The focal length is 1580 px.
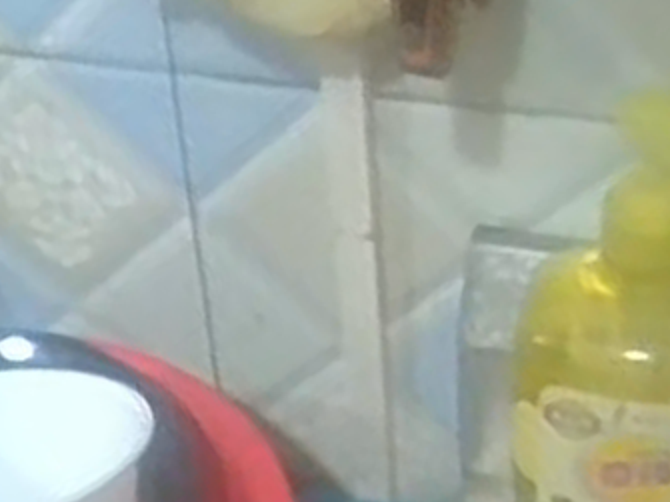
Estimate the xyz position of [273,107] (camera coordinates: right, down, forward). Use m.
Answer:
(-0.028, -0.064, 0.706)

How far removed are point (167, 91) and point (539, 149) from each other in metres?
0.172

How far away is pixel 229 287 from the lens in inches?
31.16

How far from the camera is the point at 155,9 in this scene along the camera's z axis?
0.699 metres

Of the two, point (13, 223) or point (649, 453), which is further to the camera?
point (13, 223)

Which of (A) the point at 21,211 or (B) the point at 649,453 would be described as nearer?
(B) the point at 649,453

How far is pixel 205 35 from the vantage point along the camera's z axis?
2.283ft

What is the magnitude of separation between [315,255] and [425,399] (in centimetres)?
9.5

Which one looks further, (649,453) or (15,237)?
(15,237)

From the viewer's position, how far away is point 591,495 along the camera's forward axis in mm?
612

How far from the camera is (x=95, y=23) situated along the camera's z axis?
71.6 centimetres

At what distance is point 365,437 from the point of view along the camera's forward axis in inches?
32.34

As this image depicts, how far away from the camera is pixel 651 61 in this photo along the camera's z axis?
25.28 inches

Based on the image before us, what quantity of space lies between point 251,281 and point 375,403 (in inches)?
3.53

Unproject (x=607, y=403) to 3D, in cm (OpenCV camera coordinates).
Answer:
(10.2, 5.7, 58.9)

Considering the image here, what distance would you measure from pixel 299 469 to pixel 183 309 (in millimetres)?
116

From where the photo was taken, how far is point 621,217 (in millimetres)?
575

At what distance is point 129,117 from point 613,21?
0.776ft

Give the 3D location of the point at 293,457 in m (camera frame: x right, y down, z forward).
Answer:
(-0.023, 0.112, 0.861)

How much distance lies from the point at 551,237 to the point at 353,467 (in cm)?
20.0

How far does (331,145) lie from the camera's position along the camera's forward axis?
2.316 feet
